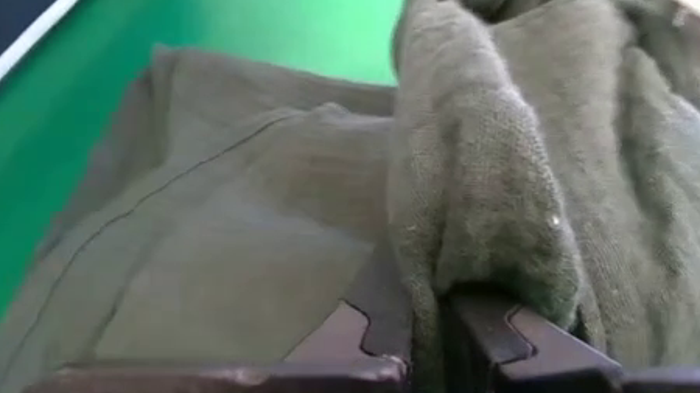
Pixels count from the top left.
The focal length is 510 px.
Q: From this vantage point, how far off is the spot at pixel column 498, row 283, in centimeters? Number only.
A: 8.1
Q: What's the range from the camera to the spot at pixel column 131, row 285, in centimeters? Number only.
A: 17.0
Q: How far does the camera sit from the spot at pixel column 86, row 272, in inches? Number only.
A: 6.8
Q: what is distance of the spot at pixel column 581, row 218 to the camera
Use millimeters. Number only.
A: 102
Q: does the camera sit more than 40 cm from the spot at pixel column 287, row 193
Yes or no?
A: No
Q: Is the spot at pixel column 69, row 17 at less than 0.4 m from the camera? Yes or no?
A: Yes
